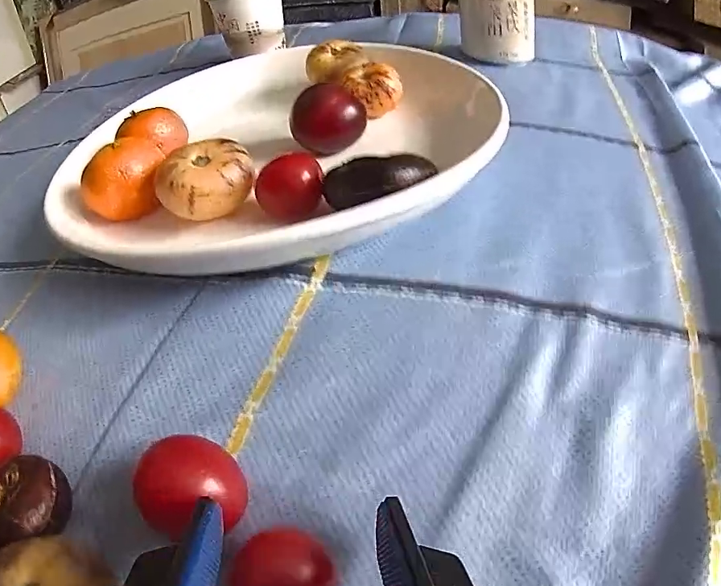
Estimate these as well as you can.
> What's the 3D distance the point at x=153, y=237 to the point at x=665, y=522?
24 cm
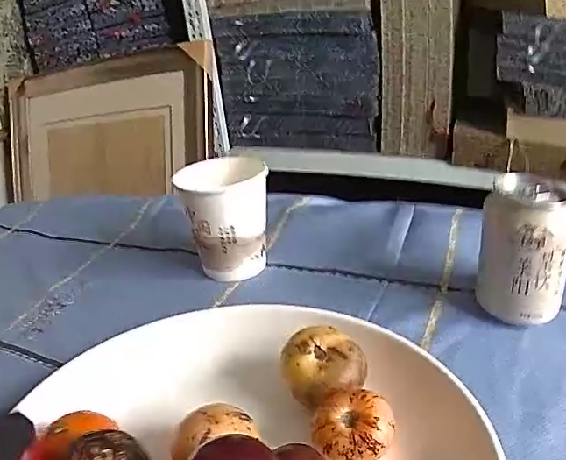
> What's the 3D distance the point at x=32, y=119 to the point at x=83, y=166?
24 cm
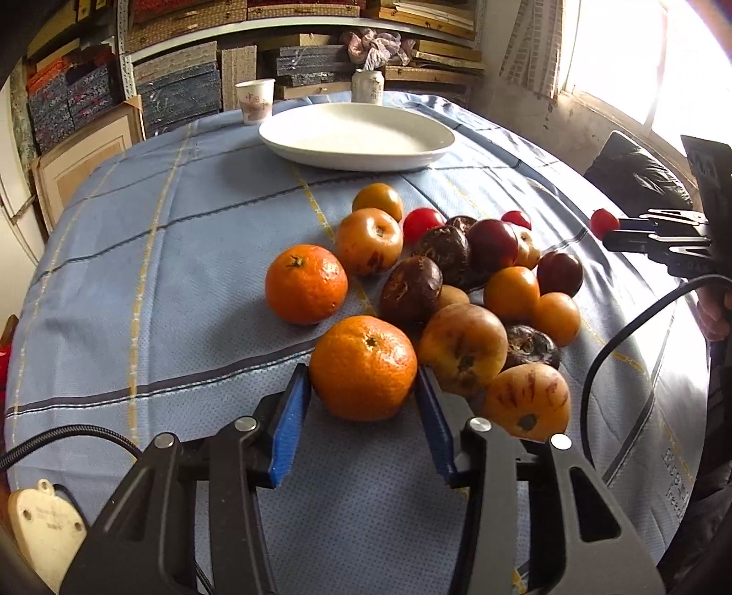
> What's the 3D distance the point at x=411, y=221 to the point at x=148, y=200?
30 cm
